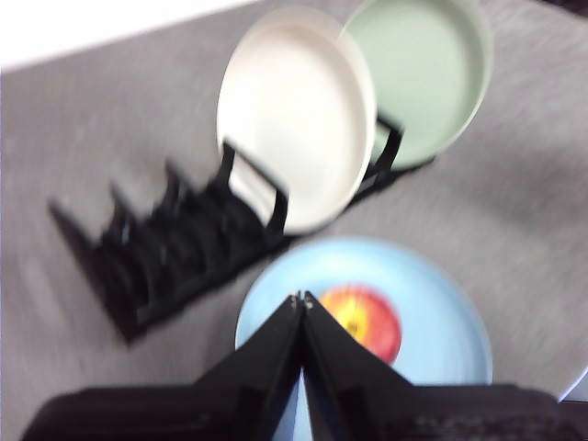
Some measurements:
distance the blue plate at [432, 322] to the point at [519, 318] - 86 millimetres
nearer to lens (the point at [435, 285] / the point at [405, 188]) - the point at [435, 285]
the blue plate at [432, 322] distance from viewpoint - 362 millimetres
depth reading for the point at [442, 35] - 453 millimetres
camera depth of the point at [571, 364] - 351 millimetres
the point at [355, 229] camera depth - 448 millimetres
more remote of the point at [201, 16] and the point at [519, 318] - the point at [201, 16]
